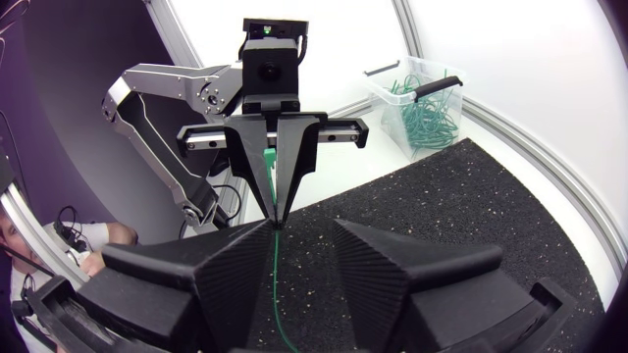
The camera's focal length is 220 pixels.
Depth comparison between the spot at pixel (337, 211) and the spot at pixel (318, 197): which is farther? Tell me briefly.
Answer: Farther: the spot at pixel (318, 197)
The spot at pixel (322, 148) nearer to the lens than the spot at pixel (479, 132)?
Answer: no
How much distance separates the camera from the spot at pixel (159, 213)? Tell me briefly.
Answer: Roughly 1351 millimeters from the viewpoint.
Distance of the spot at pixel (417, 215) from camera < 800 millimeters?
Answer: yes
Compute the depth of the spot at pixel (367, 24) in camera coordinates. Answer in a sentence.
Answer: Its depth is about 616 millimeters.
